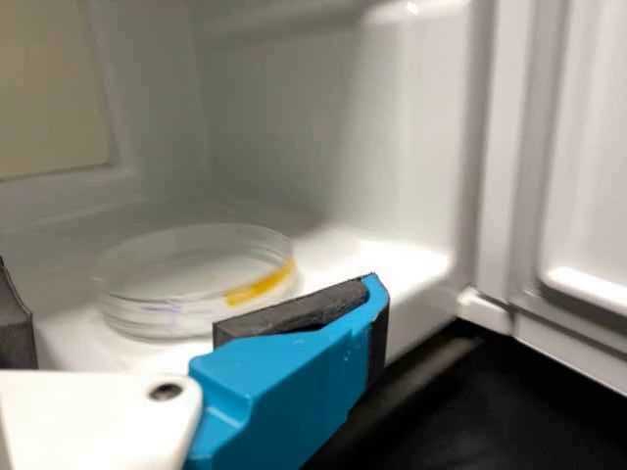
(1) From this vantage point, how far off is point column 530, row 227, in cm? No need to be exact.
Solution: 20
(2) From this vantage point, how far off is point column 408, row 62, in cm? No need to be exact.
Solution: 22
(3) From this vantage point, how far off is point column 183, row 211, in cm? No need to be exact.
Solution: 37
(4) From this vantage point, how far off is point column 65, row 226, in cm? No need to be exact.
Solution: 34
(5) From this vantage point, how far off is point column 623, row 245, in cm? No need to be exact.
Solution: 17
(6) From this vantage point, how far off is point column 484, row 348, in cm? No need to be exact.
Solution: 25
